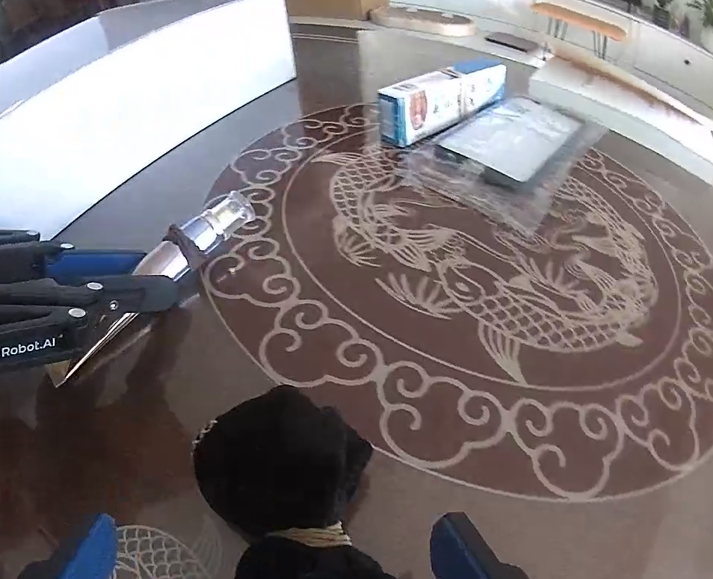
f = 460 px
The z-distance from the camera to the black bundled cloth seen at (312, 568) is one hundred twelve millimetres.
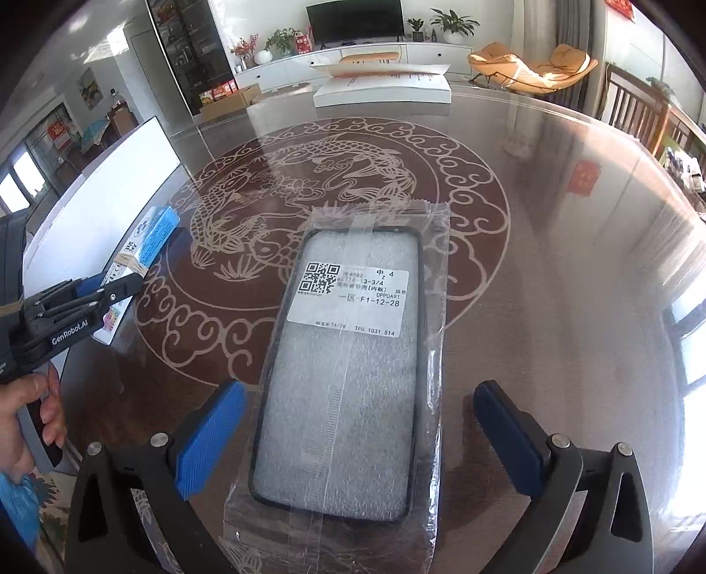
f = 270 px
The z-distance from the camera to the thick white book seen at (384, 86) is two hundred ninety-four millimetres.
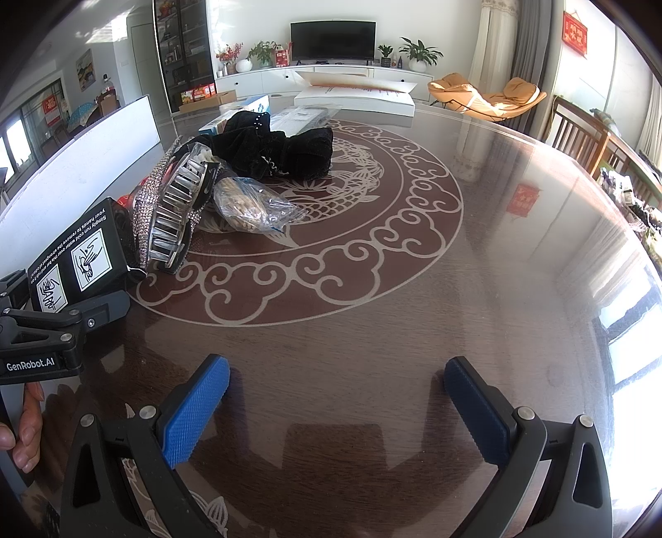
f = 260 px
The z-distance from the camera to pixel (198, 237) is one hundred sixty-six millimetres.
